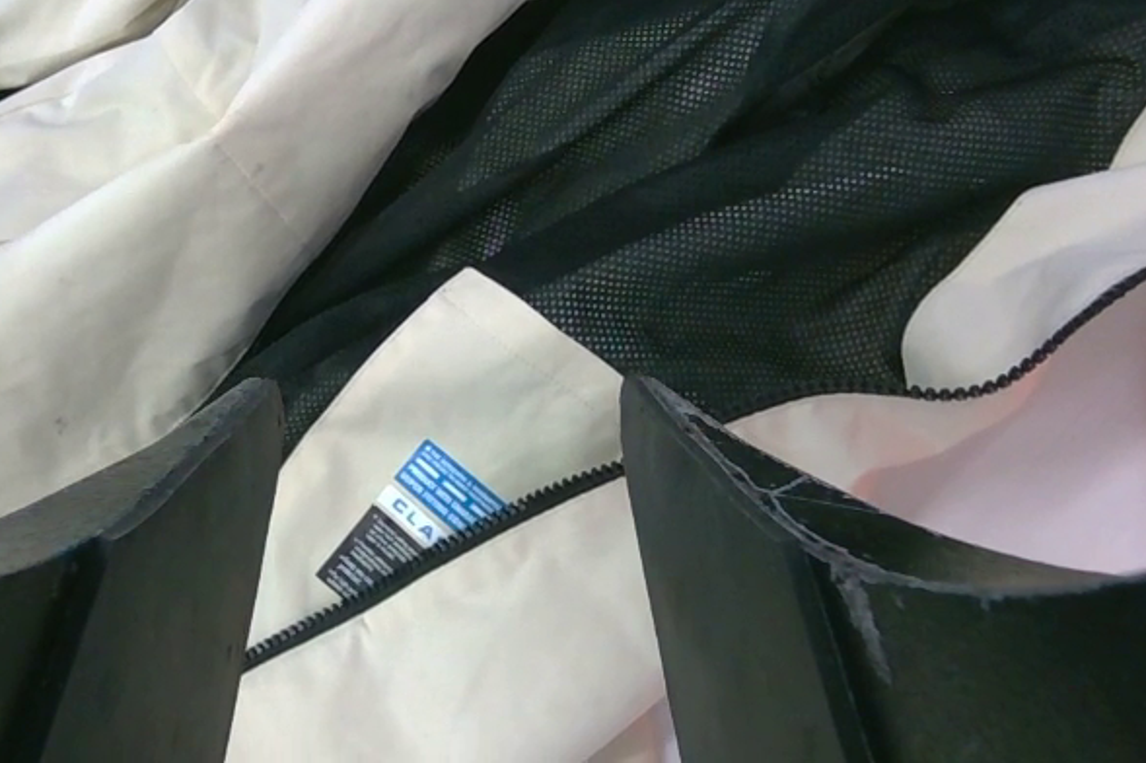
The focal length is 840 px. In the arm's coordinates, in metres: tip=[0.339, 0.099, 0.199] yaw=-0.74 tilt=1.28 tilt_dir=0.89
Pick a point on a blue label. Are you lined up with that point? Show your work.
Blue label: at (434, 479)
Going straight down, the gripper lands at: (520, 502)
Offset right in the picture: about -0.033 m
Offset up in the picture: about 0.012 m
Picture right, in the arm's axes = (cos(yaw), sin(yaw)) = (cos(-0.74), sin(-0.74)) = (0.738, -0.674)
Picture up, in the arm's axes = (-sin(yaw), cos(yaw)) = (0.674, 0.738)
Move = offset right * picture right + offset up * picture up = -0.033 * (0.738, -0.674) + 0.012 * (0.674, 0.738) = (-0.016, 0.031) m
New position = tip + move = (0.339, 0.099) + (-0.016, 0.031) = (0.323, 0.130) m
Length of the move = sqrt((-0.016)^2 + 0.031^2) = 0.035 m
Lined up (within 0.02 m)? 0.035 >= 0.02, so no
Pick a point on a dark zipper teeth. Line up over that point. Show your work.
Dark zipper teeth: at (561, 491)
Going straight down, the gripper lands at: (520, 502)
Offset right in the picture: about 0.013 m
Offset up in the picture: about 0.002 m
Picture right, in the arm's axes = (cos(yaw), sin(yaw)) = (cos(-0.74), sin(-0.74)) = (0.738, -0.674)
Picture up, in the arm's axes = (-sin(yaw), cos(yaw)) = (0.674, 0.738)
Move = offset right * picture right + offset up * picture up = 0.013 * (0.738, -0.674) + 0.002 * (0.674, 0.738) = (0.011, -0.007) m
New position = tip + move = (0.339, 0.099) + (0.011, -0.007) = (0.350, 0.092) m
Length of the move = sqrt(0.011^2 + (-0.007)^2) = 0.013 m
Lined up to begin with (within 0.02 m)? 0.013 < 0.02, so yes
